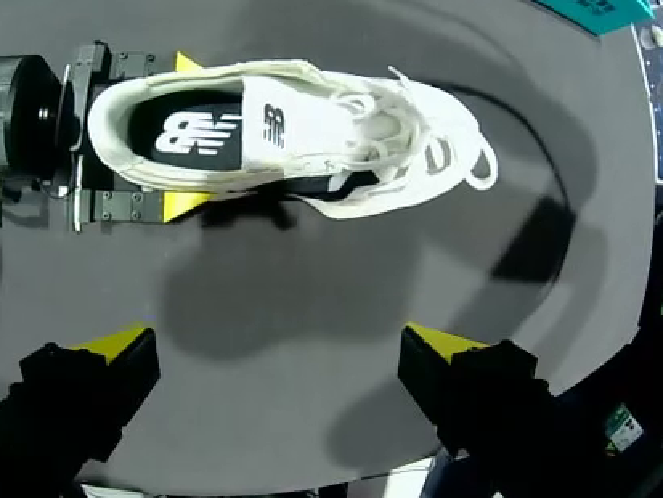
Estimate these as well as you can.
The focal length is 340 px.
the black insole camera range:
21.2 centimeters
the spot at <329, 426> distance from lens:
33.2 centimeters
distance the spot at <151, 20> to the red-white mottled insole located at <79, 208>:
red-white mottled insole not visible
